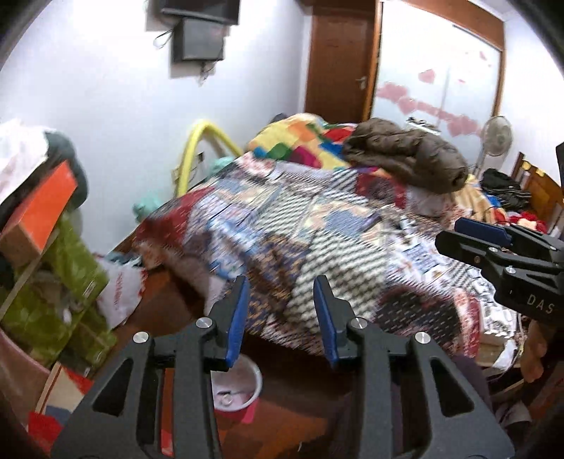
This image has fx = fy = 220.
In this picture, how far from the camera is the small white-rimmed bin @ column 243, row 388? Use mm. Roughly is fine. -> 582 mm.
please estimate depth for the white plastic bag @ column 118, row 293
Use mm. Roughly is fine. -> 693 mm.
Estimate the distance between the camera and the spot at column 153, row 147. Use mm. Roughly is fine. -> 1012 mm.
Depth of the spot at column 358, row 63 from the viewer? Use mm. Roughly is fine. -> 2081 mm.
Let me know the depth of the spot at column 127, row 148. Use mm. Roughly is fine. -> 856 mm.
The spot at column 105, row 164 is it farther from camera than the spot at column 303, row 84? -> No.
